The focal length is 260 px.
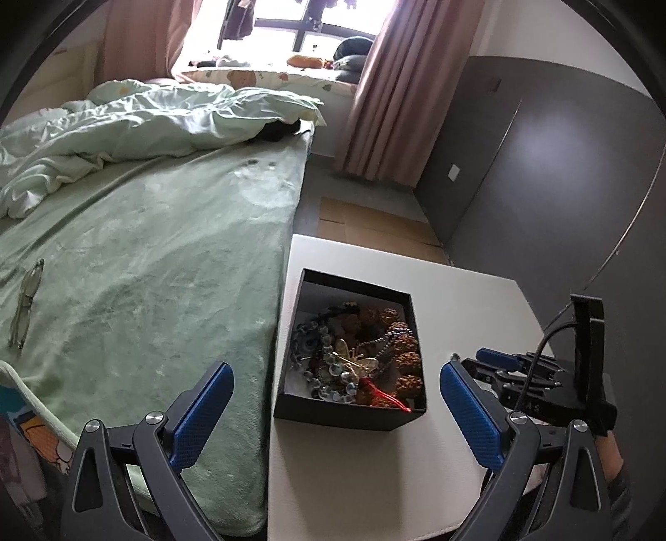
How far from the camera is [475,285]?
0.377 m

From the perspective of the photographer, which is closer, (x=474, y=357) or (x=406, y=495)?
(x=406, y=495)

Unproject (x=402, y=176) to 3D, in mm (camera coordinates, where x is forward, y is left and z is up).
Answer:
(1589, -459, 774)

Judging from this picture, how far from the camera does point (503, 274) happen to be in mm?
842

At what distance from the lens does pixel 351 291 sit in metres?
0.229

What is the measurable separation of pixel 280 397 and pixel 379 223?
1.267 metres

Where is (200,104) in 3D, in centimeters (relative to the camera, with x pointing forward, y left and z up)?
(72.4, 54.3, 74.7)

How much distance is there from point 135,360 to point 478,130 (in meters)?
1.521

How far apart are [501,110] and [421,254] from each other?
2.855 feet

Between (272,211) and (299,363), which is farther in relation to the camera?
(272,211)

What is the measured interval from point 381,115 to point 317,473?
1.632 meters

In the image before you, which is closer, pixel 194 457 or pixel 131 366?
pixel 194 457

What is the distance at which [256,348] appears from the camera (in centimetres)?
22.2

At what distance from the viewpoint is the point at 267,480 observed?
5.91 inches

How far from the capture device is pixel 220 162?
1.513 feet

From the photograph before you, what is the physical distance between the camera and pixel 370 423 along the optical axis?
0.573 feet

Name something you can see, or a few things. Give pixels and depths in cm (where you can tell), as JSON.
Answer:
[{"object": "black open box", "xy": [391, 416], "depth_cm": 16.0}, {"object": "white table", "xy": [354, 479], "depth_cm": 15.9}, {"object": "grey wall", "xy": [562, 167]}, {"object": "green blanket", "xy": [146, 271], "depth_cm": 23.2}]

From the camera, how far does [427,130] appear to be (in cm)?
133.2
